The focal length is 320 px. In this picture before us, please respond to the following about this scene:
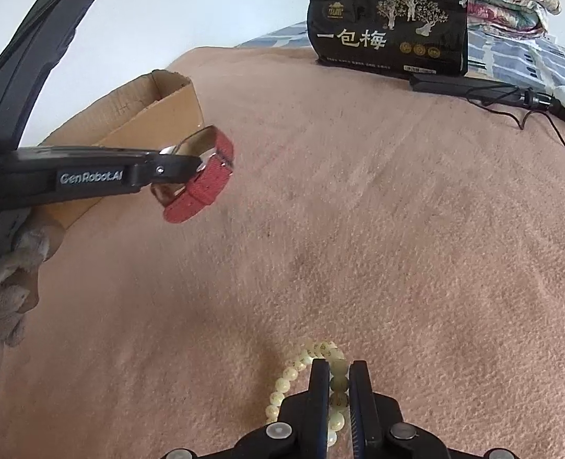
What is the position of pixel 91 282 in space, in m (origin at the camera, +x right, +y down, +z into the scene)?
(-0.165, 0.037, 0.238)

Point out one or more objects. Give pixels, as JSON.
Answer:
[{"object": "pale bead bracelet", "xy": [299, 380]}]

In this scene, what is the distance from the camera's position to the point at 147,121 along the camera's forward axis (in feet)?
1.01

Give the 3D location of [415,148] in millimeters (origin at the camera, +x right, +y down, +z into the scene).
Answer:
(122, -81, 278)

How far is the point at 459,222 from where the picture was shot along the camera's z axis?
207mm

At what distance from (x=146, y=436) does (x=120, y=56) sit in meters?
0.66

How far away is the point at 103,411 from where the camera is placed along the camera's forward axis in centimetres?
15.9

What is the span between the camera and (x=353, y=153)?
0.930ft

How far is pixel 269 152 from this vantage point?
0.996 ft

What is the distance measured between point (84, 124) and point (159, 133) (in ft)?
0.60

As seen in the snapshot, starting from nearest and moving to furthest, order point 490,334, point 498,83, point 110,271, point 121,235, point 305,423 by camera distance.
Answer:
point 305,423 < point 490,334 < point 110,271 < point 121,235 < point 498,83

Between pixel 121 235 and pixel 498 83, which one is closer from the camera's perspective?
pixel 121 235

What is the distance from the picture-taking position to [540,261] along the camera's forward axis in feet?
0.56

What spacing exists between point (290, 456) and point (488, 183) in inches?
10.34

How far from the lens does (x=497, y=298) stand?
0.16 meters

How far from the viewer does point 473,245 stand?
19.1 centimetres

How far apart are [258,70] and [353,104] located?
0.22 meters

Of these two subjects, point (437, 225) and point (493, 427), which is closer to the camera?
point (493, 427)
